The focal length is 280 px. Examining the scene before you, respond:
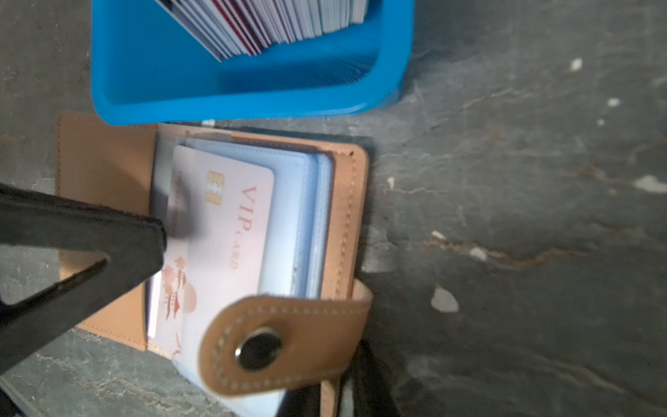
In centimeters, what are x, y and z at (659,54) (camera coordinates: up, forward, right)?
(3.3, 6.1, 7.5)

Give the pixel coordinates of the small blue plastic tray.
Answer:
(249, 105)

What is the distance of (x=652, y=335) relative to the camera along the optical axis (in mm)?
66

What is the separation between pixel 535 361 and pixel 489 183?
47 millimetres

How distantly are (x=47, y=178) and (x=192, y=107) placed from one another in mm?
196

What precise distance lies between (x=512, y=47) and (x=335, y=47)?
0.176 feet

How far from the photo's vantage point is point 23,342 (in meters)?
0.10

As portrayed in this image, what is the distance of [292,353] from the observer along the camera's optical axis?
2.78 inches

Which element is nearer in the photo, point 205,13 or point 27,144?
point 205,13

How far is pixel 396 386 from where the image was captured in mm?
95

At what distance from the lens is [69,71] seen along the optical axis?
0.562 feet

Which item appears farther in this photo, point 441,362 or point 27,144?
point 27,144

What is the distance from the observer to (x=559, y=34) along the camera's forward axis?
68mm

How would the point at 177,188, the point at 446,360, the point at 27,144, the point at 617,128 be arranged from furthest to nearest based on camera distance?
the point at 27,144, the point at 177,188, the point at 446,360, the point at 617,128

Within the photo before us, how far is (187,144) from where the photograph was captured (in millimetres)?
122

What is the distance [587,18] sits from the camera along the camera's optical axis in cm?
6.6

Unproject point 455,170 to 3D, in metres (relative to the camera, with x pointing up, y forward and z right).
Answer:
(0.011, 0.082, 0.036)

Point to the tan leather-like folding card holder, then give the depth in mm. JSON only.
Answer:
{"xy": [104, 167], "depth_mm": 135}

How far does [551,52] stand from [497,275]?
57mm
